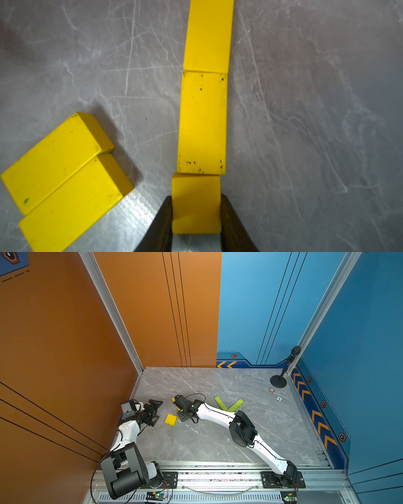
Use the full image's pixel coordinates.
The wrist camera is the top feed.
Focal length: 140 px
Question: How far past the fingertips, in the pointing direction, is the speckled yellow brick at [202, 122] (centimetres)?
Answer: 2.0 centimetres

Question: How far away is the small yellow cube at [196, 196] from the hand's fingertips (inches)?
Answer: 0.5 inches

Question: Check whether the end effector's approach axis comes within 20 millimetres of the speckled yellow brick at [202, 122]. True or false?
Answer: False

